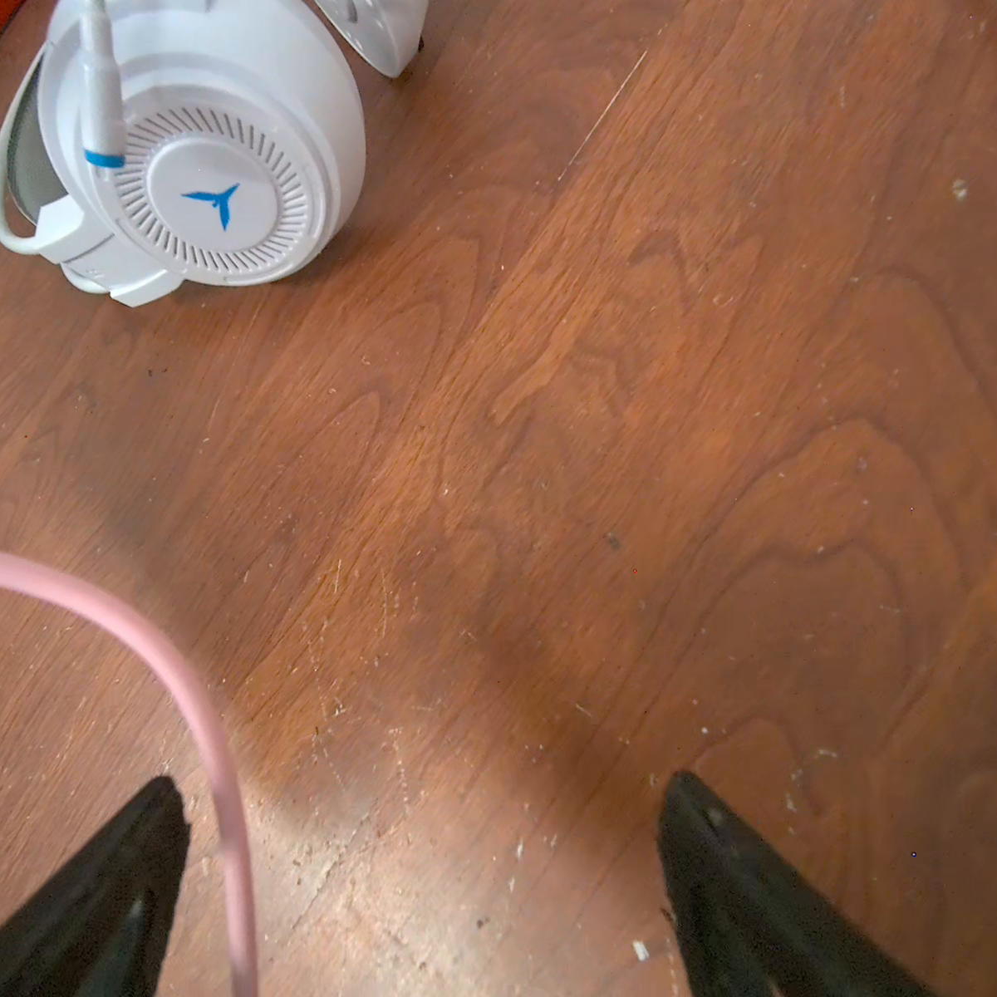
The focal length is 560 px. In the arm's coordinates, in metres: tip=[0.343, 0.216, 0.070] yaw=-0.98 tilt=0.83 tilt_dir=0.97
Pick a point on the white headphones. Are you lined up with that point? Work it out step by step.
White headphones: pixel (177, 160)
Where the gripper would land if lowered vertically: (504, 749)
Offset right in the picture ≈ -0.075 m
Offset up in the picture ≈ 0.156 m
Picture right, in the arm's axes = (cos(yaw), sin(yaw)) = (cos(-0.98), sin(-0.98)) = (0.557, -0.830)
Picture up, in the arm's axes = (-sin(yaw), cos(yaw)) = (0.830, 0.557)
Move = offset right * picture right + offset up * picture up = -0.075 * (0.557, -0.830) + 0.156 * (0.830, 0.557) = (0.088, 0.149) m
Goal = tip + move = (0.343, 0.216) + (0.088, 0.149) = (0.431, 0.365) m
Distance to move = sqrt(0.088^2 + 0.149^2) = 0.173 m
Lined up (within 0.02 m)? 0.173 >= 0.02, so no
